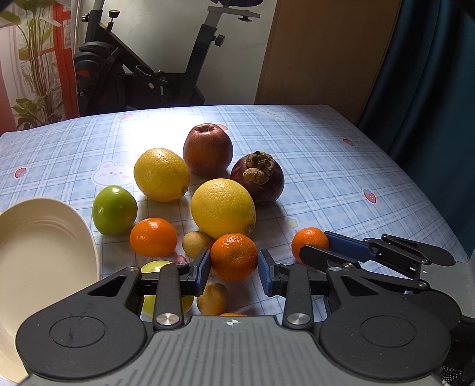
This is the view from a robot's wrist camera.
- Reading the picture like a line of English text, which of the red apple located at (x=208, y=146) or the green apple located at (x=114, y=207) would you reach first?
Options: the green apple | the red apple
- the green apple
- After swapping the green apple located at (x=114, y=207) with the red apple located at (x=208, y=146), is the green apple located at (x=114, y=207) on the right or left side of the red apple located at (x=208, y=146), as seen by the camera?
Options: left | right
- right
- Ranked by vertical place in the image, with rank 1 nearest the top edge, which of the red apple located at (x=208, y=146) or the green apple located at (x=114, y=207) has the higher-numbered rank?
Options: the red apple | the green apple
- the green apple
